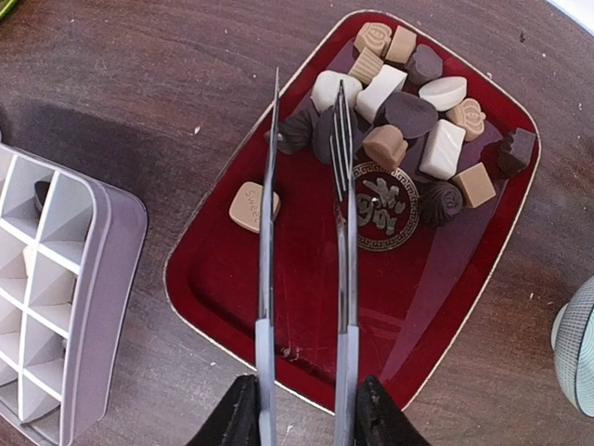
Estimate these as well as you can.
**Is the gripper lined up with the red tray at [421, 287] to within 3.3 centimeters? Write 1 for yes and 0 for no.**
0

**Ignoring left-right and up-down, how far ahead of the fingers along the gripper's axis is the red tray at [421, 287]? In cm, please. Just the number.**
9.1

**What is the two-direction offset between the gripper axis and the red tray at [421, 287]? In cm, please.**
right: 7.4, down: 2.6

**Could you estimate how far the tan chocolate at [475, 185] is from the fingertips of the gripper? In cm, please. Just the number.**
15.3

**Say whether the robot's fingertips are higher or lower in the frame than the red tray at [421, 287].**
lower

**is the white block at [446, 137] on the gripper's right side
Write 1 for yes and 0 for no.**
1

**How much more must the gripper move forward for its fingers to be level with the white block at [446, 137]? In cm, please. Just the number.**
12.0

